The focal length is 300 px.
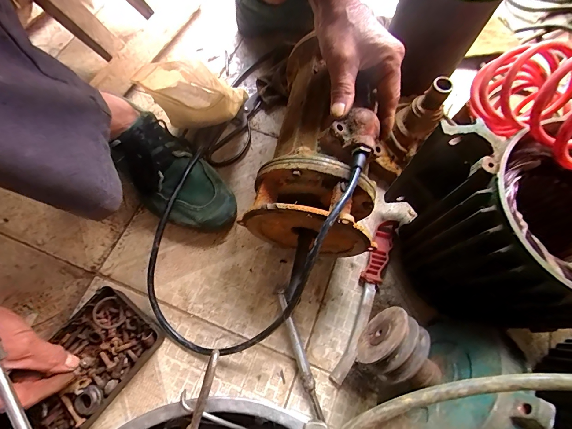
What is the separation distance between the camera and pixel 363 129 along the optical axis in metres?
0.310

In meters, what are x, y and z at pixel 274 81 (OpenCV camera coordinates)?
(-0.020, -0.232, 0.518)

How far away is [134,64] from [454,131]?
20.34 inches

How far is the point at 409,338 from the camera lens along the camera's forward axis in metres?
0.280

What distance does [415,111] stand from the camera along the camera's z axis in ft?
1.340

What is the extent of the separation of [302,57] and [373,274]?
0.314 m

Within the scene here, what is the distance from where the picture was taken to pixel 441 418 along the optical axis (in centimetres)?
26.1

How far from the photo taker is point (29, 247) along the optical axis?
1.399ft

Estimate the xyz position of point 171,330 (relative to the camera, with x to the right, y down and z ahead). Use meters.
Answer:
(-0.147, 0.149, 0.382)

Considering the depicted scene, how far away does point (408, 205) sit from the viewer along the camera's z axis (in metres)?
0.452

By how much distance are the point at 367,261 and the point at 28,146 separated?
0.384 m

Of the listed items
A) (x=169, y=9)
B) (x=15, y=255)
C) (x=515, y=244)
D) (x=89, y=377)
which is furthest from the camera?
(x=169, y=9)

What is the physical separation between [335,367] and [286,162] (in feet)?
0.862

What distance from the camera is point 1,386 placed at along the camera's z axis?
9.00 inches

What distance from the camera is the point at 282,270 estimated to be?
0.424 meters

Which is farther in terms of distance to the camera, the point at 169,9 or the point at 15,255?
the point at 169,9

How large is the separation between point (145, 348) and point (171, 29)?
54.1 centimetres

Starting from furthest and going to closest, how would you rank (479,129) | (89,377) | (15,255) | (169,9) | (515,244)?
(169,9), (15,255), (89,377), (479,129), (515,244)

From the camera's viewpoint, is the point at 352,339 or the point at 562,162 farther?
the point at 352,339

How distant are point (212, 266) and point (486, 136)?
0.357m

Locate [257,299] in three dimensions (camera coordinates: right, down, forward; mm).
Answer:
(-39, 117, 407)

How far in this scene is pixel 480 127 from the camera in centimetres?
27.9

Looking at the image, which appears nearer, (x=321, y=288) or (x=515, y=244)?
(x=515, y=244)
